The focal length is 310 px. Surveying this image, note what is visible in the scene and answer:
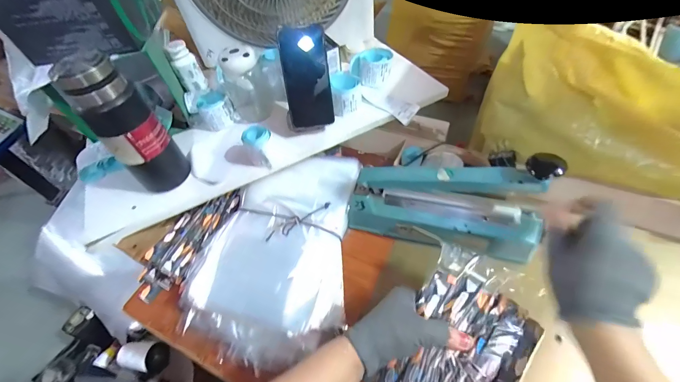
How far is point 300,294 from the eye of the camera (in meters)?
0.453

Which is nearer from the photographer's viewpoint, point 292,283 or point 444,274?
point 444,274

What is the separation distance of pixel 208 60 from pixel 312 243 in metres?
0.483

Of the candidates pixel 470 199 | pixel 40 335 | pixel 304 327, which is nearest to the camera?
pixel 304 327

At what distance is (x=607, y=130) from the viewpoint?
0.445 m

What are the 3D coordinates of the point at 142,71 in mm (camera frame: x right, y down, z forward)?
(-398, -241, 616)

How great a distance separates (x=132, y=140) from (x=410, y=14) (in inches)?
51.15

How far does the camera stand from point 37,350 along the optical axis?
1.050m

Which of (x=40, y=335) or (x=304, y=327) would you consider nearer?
(x=304, y=327)

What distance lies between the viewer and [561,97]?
441 millimetres

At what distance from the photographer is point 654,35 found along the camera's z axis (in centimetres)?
47.0

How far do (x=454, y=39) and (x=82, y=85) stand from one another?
1.416m

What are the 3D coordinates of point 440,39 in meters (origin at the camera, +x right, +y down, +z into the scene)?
(0.457, -0.690, 1.397)

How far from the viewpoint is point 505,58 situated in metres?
0.509

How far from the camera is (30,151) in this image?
1322 mm

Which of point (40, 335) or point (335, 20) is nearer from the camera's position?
point (335, 20)

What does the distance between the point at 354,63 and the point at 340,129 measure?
158 mm

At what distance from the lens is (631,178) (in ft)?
1.534

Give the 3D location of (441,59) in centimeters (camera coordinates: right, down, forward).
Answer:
(47.7, -62.0, 144.1)

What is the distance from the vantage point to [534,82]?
45.7 centimetres

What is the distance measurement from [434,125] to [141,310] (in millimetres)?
613

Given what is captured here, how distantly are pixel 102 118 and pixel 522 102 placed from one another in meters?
0.613

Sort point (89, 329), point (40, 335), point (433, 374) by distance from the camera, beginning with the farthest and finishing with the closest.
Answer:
point (40, 335)
point (89, 329)
point (433, 374)
